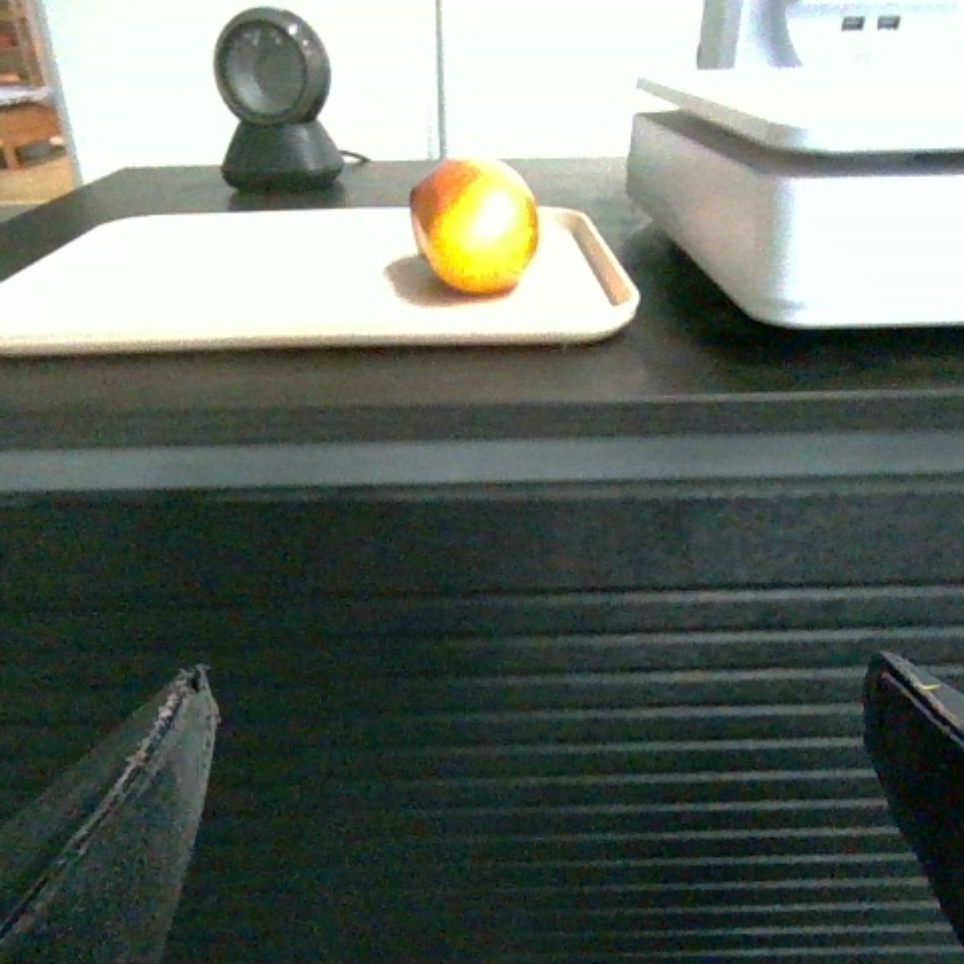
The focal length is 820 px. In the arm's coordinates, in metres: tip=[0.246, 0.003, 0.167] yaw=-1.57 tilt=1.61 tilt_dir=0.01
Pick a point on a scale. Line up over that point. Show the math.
Scale: pixel (868, 239)
Spot straight below the gripper: (519, 948)
Offset right in the picture ≈ 0.138 m
Offset up in the picture ≈ 0.222 m
Picture right, in the arm's axes = (cos(yaw), sin(yaw)) = (cos(-1.57), sin(-1.57)) = (0.001, -1.000)
Picture up, in the arm's axes = (-sin(yaw), cos(yaw)) = (1.000, 0.001)
Move = offset right × picture right + offset up × picture up = 0.138 × (0.001, -1.000) + 0.222 × (1.000, 0.001) = (0.222, -0.138) m
Target = tip + move = (0.246, 0.003) + (0.222, -0.138) = (0.468, -0.135) m
Length of the move = √(0.222² + (-0.138)²) = 0.261 m
Already lined up (within 0.02 m)? 0.261 ≥ 0.02, so no
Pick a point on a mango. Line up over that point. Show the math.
Mango: pixel (472, 227)
Spot straight below the gripper: (519, 948)
Offset right in the picture ≈ -0.003 m
Offset up in the picture ≈ 0.307 m
Picture right, in the arm's axes = (cos(yaw), sin(yaw)) = (cos(-1.57), sin(-1.57)) = (0.001, -1.000)
Picture up, in the arm's axes = (-sin(yaw), cos(yaw)) = (1.000, 0.001)
Move = offset right × picture right + offset up × picture up = -0.003 × (0.001, -1.000) + 0.307 × (1.000, 0.001) = (0.307, 0.003) m
Target = tip + move = (0.246, 0.003) + (0.307, 0.003) = (0.553, 0.006) m
Length of the move = √(0.307² + 0.003²) = 0.307 m
Already lined up (within 0.02 m)? 0.307 ≥ 0.02, so no
